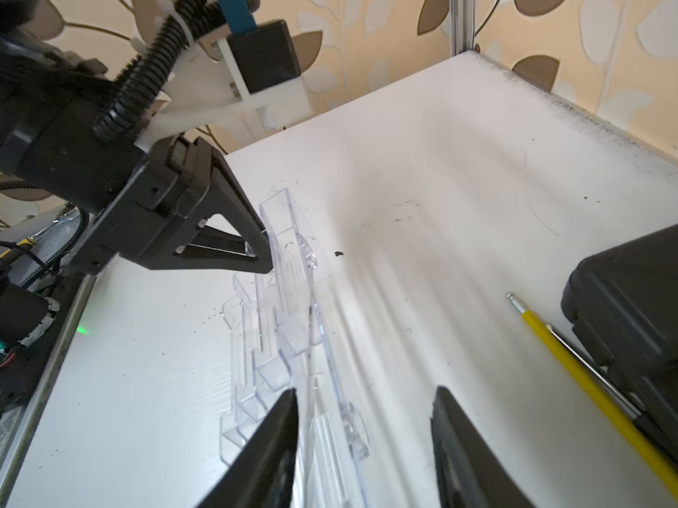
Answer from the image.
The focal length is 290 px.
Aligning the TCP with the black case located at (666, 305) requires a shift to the right.
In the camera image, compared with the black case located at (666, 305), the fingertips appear lower.
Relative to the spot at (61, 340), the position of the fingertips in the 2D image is lower.
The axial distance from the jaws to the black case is 72mm.
